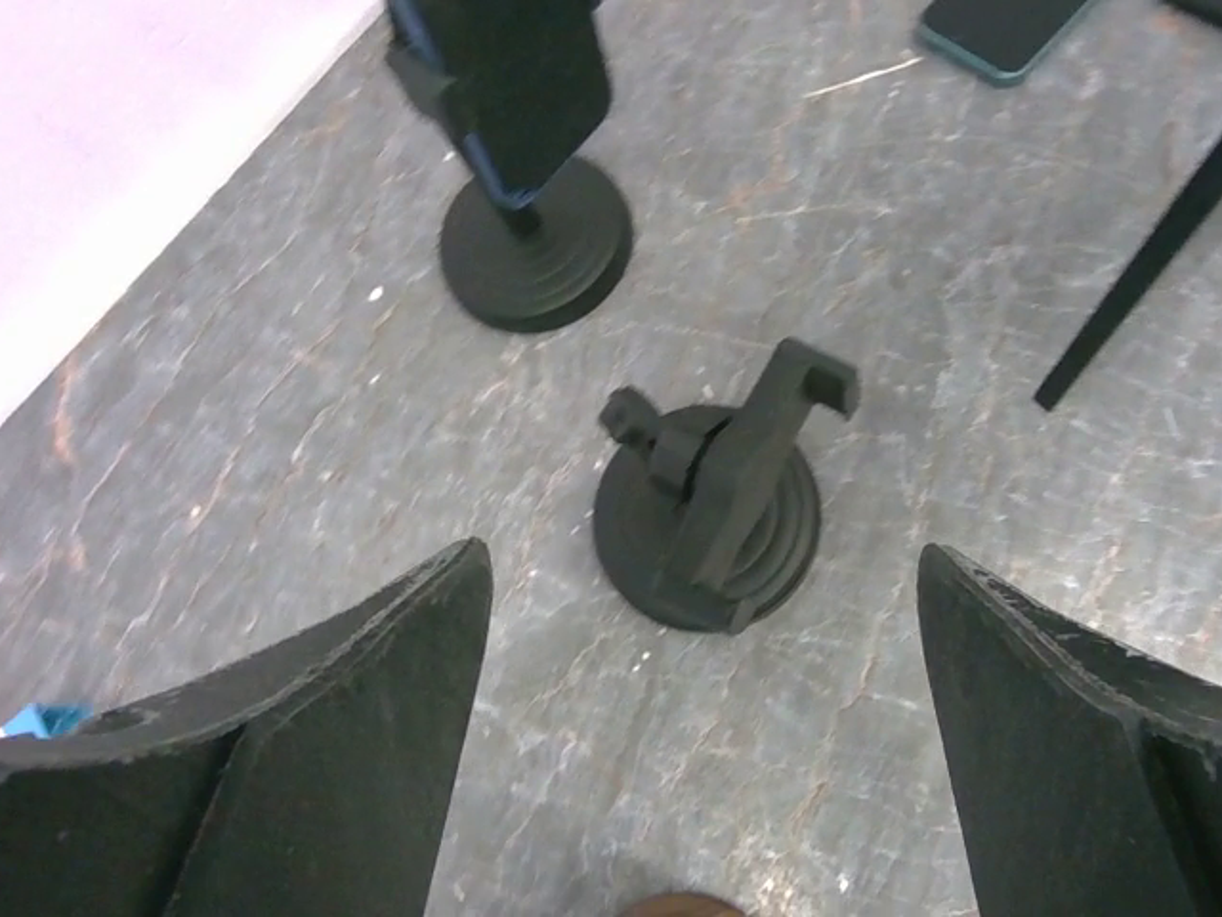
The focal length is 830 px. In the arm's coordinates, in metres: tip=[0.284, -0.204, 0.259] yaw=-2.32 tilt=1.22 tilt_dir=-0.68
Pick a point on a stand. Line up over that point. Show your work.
Stand: at (707, 511)
Where the gripper would land: (812, 672)
Offset right in the image ≈ -0.011 m
Offset up in the image ≈ 0.025 m
Image right, in the arm's axes = (cos(yaw), sin(yaw)) = (cos(-2.32), sin(-2.32)) = (-0.681, -0.732)
Image up, in the arm's axes = (-sin(yaw), cos(yaw)) = (0.732, -0.681)
Move = offset right × image right + offset up × image up = -0.011 × (-0.681, -0.732) + 0.025 × (0.732, -0.681) = (0.026, -0.009) m
New position = tip + move = (0.284, -0.204) + (0.026, -0.009) = (0.310, -0.213) m
Length of the move = √(0.026² + (-0.009)²) = 0.028 m
Already lined up (within 0.02 m)? 0.028 ≥ 0.02, so no
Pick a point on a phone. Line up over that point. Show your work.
Phone: at (1011, 46)
Where the gripper would land: (812, 672)
Offset right in the image ≈ 0.125 m
Offset up in the image ≈ 0.332 m
Image right, in the arm's axes = (cos(yaw), sin(yaw)) = (cos(-2.32), sin(-2.32)) = (-0.681, -0.732)
Image up, in the arm's axes = (-sin(yaw), cos(yaw)) = (0.732, -0.681)
Move = offset right × image right + offset up × image up = 0.125 × (-0.681, -0.732) + 0.332 × (0.732, -0.681) = (0.158, -0.318) m
New position = tip + move = (0.284, -0.204) + (0.158, -0.318) = (0.442, -0.522) m
Length of the move = √(0.158² + (-0.318)²) = 0.355 m
Already lined up (within 0.02 m)? 0.355 ≥ 0.02, so no
